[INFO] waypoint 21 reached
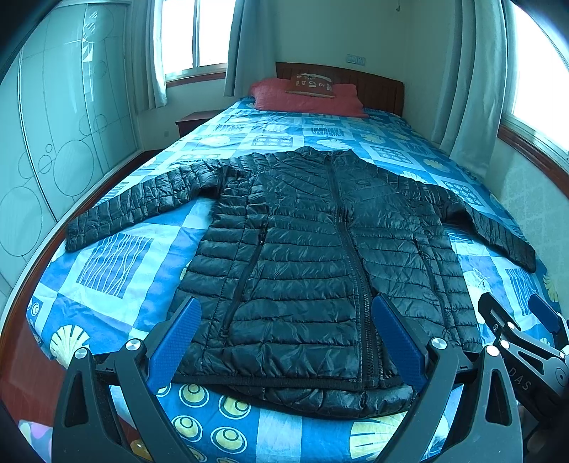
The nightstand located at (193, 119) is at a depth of 1.559 m.
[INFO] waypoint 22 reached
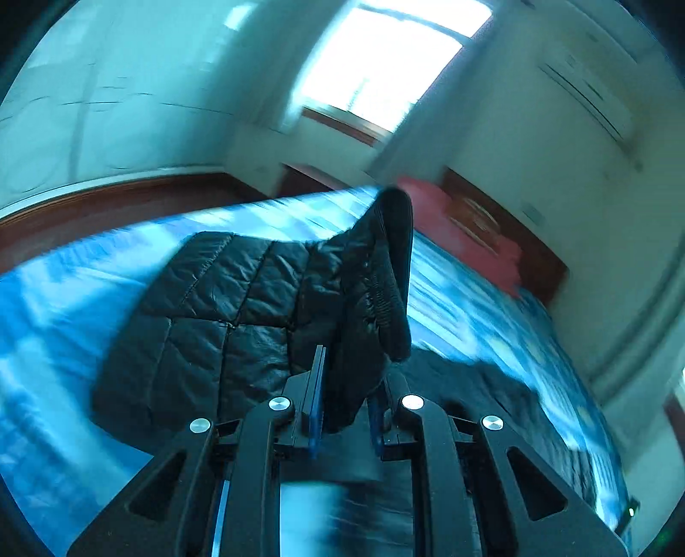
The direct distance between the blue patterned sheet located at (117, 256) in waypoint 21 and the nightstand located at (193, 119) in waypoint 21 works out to 1.684 m.
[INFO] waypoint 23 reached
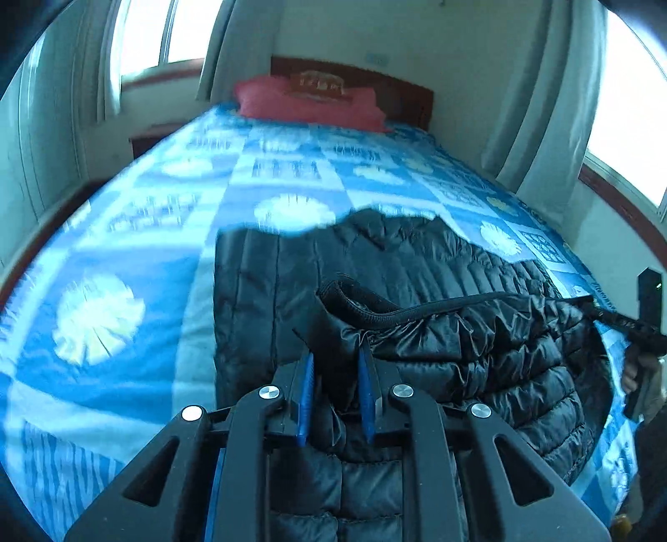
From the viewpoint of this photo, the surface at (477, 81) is 0.931 m away.
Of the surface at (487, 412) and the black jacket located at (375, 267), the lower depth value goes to the surface at (487, 412).
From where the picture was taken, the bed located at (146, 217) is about 0.336 m away.
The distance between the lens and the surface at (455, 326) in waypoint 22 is 0.599 m.
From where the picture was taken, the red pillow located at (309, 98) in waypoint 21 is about 1.316 m away.
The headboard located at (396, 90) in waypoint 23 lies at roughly 1.362 m from the camera.
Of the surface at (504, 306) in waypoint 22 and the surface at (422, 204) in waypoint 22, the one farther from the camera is the surface at (422, 204) in waypoint 22.
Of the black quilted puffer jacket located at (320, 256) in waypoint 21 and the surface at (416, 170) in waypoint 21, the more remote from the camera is the surface at (416, 170) in waypoint 21.
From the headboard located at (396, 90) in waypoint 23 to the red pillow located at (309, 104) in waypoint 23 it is 0.733 m.
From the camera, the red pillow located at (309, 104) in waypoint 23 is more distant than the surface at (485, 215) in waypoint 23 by 0.433 m.
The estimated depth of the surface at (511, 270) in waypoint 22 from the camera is 1.271 m.
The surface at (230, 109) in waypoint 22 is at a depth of 1.604 m.
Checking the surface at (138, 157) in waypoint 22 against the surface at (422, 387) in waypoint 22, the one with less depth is the surface at (422, 387) in waypoint 22.
